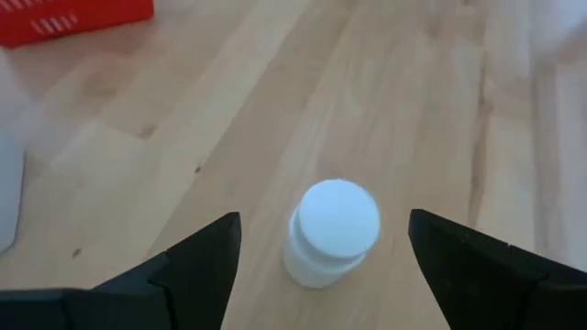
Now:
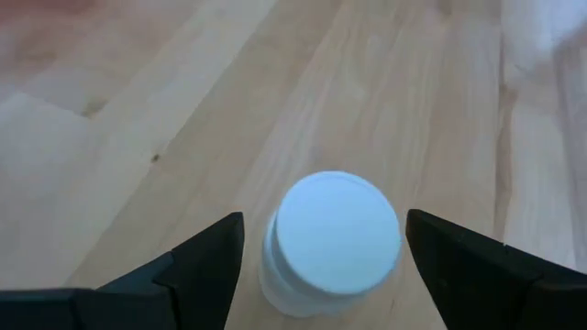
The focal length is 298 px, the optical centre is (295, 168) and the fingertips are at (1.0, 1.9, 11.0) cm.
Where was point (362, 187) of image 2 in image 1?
[352, 191]
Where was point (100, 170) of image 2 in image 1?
[156, 180]
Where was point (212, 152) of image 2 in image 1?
[241, 165]
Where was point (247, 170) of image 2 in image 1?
[268, 180]
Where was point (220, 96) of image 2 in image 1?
[245, 118]
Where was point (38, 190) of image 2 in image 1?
[110, 196]
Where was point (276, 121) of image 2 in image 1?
[291, 138]
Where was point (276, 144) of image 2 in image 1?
[291, 157]
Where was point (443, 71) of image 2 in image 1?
[429, 90]
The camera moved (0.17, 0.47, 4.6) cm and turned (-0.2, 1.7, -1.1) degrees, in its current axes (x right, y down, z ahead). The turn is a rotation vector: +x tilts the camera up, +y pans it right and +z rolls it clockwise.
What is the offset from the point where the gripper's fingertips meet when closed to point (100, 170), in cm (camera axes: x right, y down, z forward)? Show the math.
Match in image 1: (156, 180)
Lens distortion: small
Without the rotation = (156, 180) rotated by (0.2, -1.7, 1.1) degrees = (145, 176)
Disparity in x = 145 − 100 = 45 px
Pixels from centre = 145 − 295 = -150 px
Depth = (focal length × move right − pixels from centre × move ahead) ÷ disparity = (298 × 0.17 − (-150) × 4.6) ÷ 45 = (50.66 − (-690)) ÷ 45 = 740.66 ÷ 45 = 16.5 cm
Right of the camera ≈ -11.0 cm
Down from the camera ≈ 0.1 cm
Offset = (right, down, depth) − fingertips = (-11.0, 0.1, 16.5) − (1.0, 1.9, 11.0) = (-12.0, -1.8, 5.5) cm
Between the fingers? no
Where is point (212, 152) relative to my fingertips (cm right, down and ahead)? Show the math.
Match in image 1: (241, 165)
Lens distortion: small
Without the rotation = (241, 165) rotated by (0.2, -1.7, 1.1) degrees = (232, 163)
Disparity in x = 232 − 212 = 20 px
Pixels from centre = 232 − 295 = -63 px
Depth = (focal length × move right − pixels from centre × move ahead) ÷ disparity = (298 × 0.17 − (-63) × 4.6) ÷ 20 = (50.66 − (-289.8)) ÷ 20 = 340.46 ÷ 20 = 17.0 cm
Right of the camera = (x − centre x) × depth ÷ focal length = (212 − 295) × 17.0 ÷ 298 = -4.7 cm
Down from the camera = (y − centre y) × depth ÷ focal length = (152 − 168) × 17.0 ÷ 298 = -0.9 cm
Offset = (right, down, depth) − fingertips = (-4.7, -0.9, 17.0) − (1.0, 1.9, 11.0) = (-5.7, -2.8, 6.0) cm
Between the fingers? no
